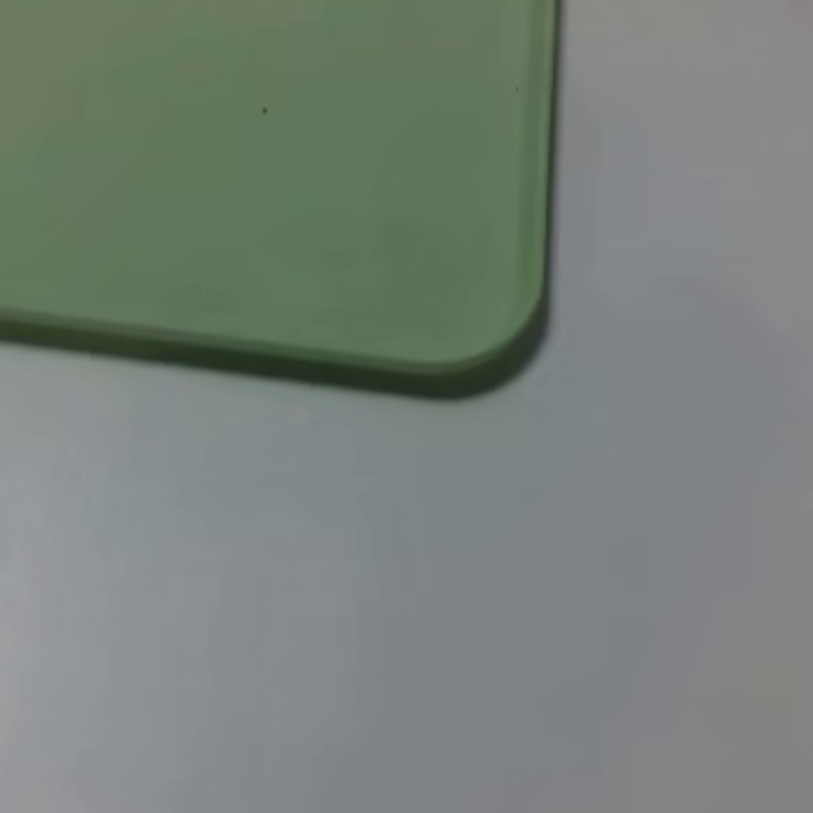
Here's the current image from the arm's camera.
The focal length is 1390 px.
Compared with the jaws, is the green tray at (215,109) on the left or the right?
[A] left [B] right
[A]

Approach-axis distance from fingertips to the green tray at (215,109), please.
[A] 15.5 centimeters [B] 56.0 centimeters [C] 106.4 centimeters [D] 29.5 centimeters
[D]

